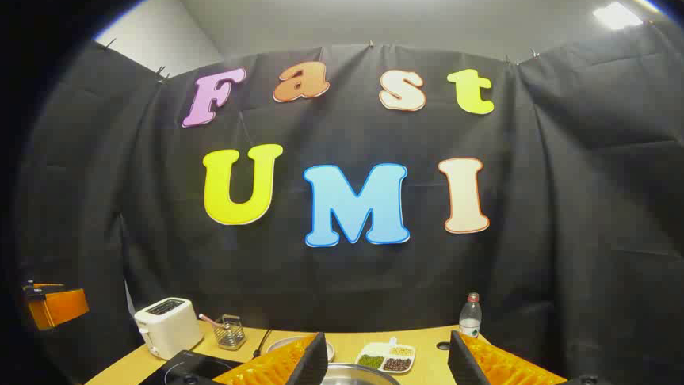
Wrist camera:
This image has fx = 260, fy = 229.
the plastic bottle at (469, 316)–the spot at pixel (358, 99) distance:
91.2 cm
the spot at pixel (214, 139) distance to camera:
91.9 cm
